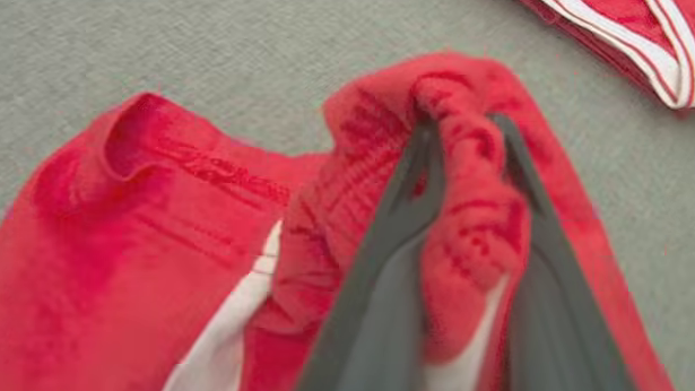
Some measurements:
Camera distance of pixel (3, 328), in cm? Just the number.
17.1

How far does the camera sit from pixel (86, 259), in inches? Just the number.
7.3

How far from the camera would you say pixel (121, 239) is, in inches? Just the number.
7.5

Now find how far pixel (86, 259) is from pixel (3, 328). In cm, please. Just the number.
2.6

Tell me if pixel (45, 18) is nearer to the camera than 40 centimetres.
yes

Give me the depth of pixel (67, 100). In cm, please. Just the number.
22.1

